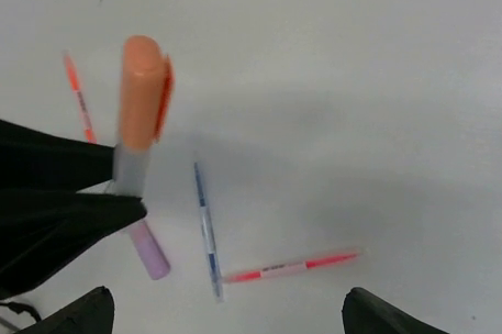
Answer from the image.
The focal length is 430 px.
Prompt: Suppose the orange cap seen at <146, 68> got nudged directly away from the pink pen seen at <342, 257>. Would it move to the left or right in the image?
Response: left

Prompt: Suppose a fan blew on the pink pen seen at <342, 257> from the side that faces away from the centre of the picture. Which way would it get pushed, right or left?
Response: left

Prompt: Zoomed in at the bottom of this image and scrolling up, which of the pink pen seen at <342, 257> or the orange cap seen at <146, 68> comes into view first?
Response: the pink pen

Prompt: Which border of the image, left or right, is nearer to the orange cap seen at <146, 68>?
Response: left

